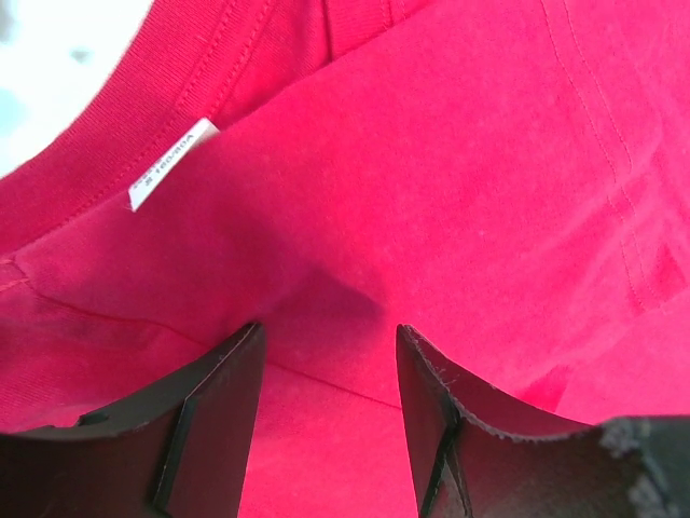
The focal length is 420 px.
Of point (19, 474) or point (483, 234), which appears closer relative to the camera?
point (19, 474)

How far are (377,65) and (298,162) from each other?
0.04m

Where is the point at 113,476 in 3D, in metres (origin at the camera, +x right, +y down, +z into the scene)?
(-0.030, 0.027, 0.053)

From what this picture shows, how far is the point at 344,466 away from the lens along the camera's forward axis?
0.18m

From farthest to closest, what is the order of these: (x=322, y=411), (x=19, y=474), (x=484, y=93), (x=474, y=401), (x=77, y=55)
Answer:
(x=322, y=411) → (x=484, y=93) → (x=77, y=55) → (x=474, y=401) → (x=19, y=474)

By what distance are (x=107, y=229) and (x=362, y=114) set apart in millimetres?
84

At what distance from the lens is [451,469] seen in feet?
0.24

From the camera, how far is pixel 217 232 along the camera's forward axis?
130mm

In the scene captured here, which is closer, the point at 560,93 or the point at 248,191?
the point at 248,191

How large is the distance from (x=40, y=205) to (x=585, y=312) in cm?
21.5

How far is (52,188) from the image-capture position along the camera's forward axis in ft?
0.37

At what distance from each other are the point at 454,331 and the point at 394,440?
5.6 cm

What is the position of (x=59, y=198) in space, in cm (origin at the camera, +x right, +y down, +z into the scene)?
(-8.1, -1.8, 11.5)

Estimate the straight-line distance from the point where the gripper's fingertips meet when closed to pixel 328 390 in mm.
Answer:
30

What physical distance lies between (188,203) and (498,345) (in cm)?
13.8

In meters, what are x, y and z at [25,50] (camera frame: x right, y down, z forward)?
(-0.081, -0.053, 0.104)

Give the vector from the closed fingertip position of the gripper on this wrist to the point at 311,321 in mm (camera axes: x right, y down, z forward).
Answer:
(-7, -3, 3)

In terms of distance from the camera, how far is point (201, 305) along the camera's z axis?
13.6cm

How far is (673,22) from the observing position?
0.16 meters

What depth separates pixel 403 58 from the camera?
0.13 metres

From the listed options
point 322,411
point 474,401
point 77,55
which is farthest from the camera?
point 322,411

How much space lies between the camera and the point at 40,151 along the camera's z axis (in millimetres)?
111

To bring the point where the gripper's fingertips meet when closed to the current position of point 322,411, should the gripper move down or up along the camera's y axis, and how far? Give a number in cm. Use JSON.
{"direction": "down", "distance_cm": 3.4}

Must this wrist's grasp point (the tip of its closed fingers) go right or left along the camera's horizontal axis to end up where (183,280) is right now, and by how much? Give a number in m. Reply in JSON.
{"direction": "left", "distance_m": 0.045}

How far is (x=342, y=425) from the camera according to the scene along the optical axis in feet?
0.56

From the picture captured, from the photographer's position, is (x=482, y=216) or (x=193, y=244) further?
(x=482, y=216)

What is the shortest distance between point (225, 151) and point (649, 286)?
20.6 centimetres
